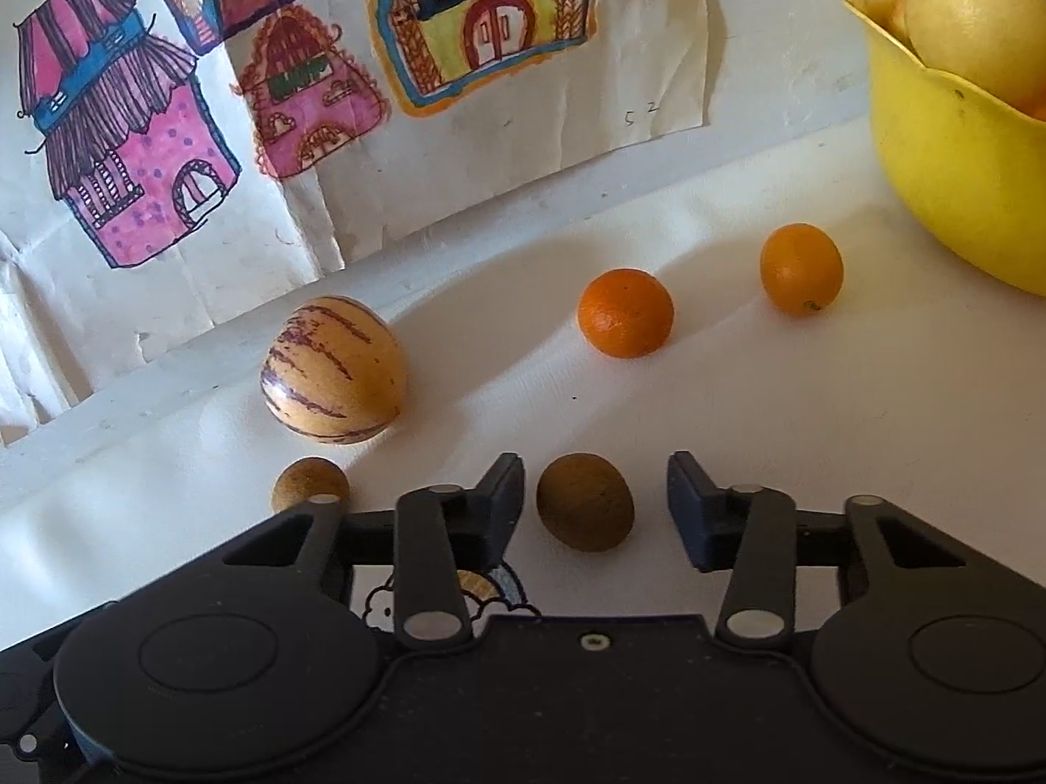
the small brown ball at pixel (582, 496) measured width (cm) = 2.7
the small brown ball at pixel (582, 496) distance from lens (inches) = 5.8
